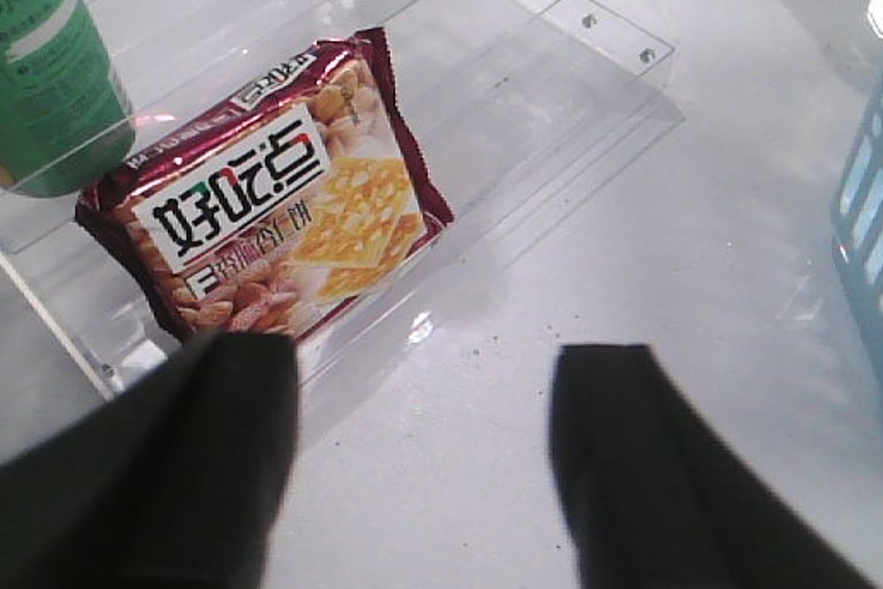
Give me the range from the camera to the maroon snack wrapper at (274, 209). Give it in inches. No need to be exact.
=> 14in
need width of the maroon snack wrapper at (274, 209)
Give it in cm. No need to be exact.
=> 14cm
